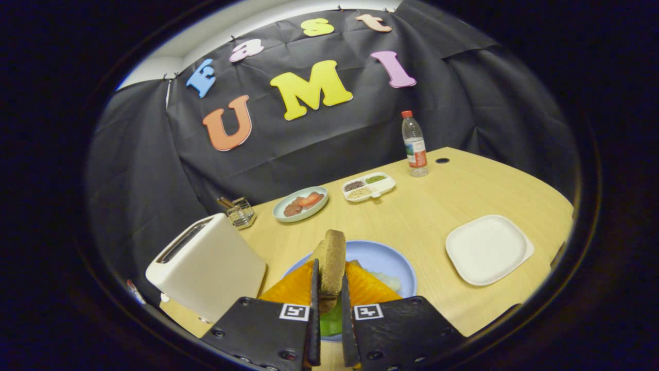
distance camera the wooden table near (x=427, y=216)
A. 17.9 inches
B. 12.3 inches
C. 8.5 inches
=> B
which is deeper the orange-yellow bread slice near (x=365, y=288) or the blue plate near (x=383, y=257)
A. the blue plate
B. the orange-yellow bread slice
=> A
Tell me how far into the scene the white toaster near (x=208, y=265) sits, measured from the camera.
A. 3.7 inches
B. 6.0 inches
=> B
